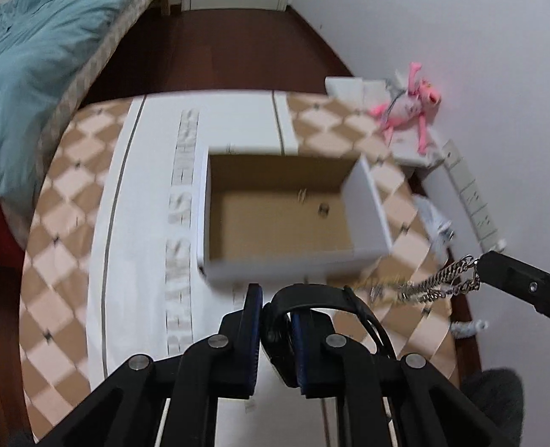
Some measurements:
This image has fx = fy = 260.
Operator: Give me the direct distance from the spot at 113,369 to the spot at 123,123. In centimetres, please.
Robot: 34.8
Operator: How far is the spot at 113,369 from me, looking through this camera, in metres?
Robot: 0.197
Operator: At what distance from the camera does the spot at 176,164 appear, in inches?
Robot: 12.6
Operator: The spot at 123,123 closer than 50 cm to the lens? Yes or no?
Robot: yes
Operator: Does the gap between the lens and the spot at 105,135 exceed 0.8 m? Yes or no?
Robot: no
